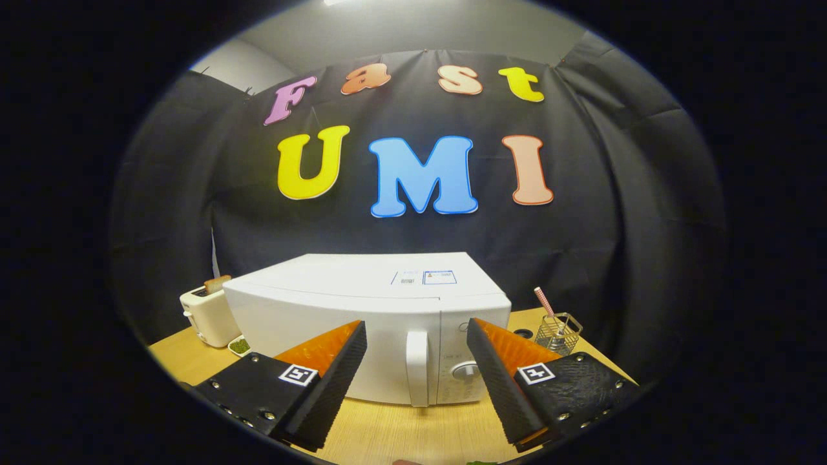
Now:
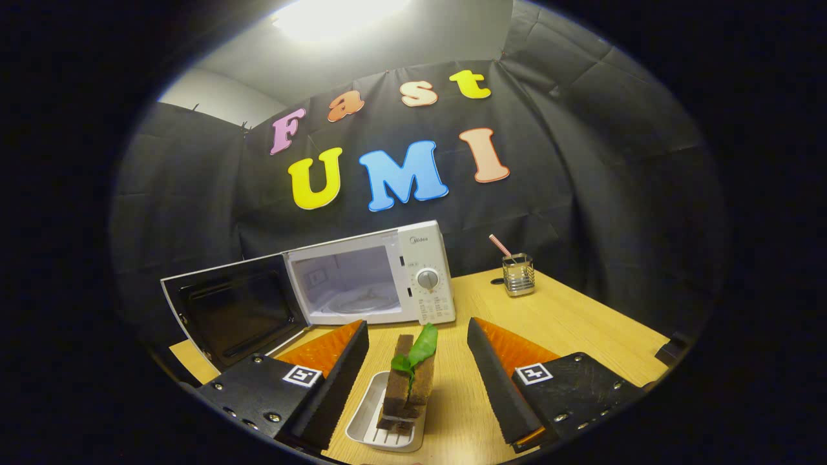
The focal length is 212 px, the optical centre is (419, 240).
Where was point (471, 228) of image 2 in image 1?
[497, 259]
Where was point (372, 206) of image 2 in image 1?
[376, 210]
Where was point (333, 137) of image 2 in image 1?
[341, 113]
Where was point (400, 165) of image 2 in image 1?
[423, 162]
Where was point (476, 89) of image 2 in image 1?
[528, 90]
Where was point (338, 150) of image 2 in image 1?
[345, 129]
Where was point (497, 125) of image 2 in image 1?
[547, 137]
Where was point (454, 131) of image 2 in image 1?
[496, 133]
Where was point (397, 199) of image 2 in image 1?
[410, 206]
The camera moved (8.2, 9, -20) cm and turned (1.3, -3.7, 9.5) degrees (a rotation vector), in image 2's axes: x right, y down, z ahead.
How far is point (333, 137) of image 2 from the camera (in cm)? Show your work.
Same point in image 1: (341, 113)
Lens distortion: too large to triangulate
Depth: about 86.6 cm
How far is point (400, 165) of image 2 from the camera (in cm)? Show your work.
Same point in image 1: (423, 162)
Lens distortion: too large to triangulate
Depth: about 82.7 cm
